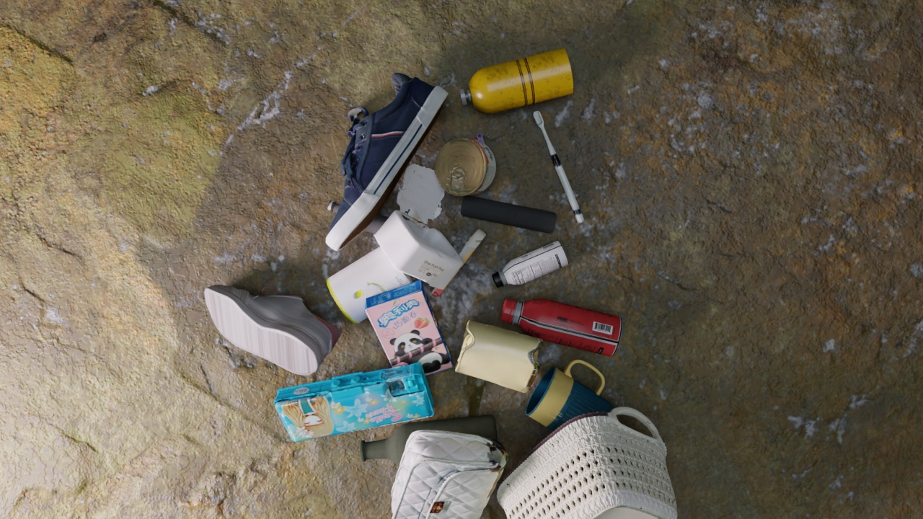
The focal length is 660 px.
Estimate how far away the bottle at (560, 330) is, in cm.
99.5
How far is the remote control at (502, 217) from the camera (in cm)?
102.2
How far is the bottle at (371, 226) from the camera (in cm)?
102.3
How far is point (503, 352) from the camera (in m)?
0.934
